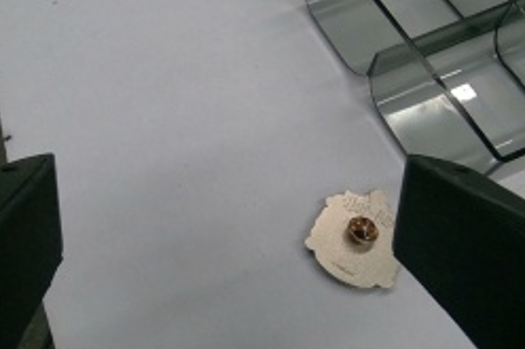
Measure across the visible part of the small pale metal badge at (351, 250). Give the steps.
Actual size: about 3.5 cm
Edge pixels: (347, 193), (354, 284)
Apparent size = sqrt((354 - 347)^2 + (284 - 193)^2) = 91 px
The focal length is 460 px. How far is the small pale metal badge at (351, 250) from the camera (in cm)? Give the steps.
Distance from the camera = focal length * actual size / apparent size = 460 * 3.5 / 91 = 17.7 cm
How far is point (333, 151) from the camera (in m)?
0.19
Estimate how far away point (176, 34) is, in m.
0.22
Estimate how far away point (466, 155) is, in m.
0.15
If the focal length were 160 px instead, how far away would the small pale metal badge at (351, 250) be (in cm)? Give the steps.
Distance from the camera = focal length * actual size / apparent size = 160 * 3.5 / 91 = 6.2 cm
